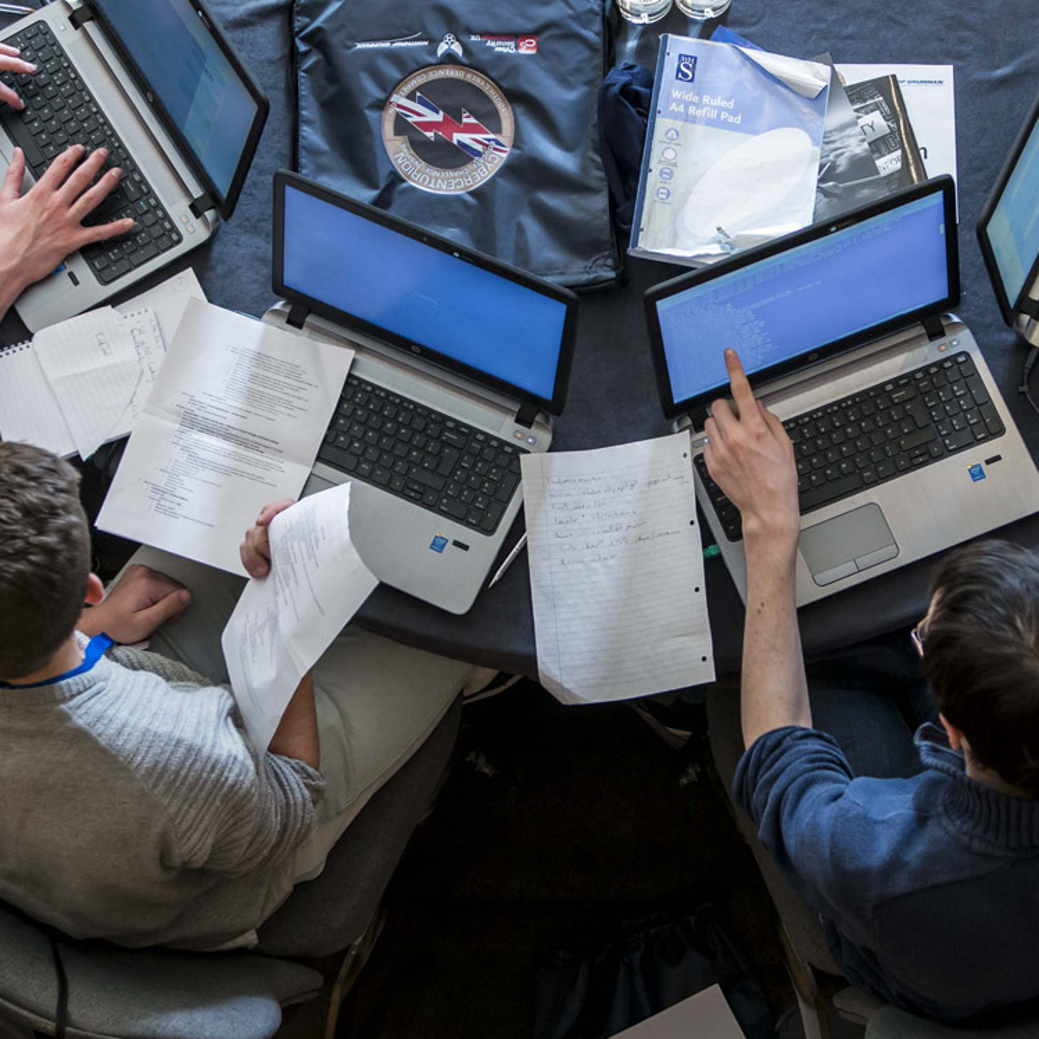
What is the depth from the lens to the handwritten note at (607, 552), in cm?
199.1
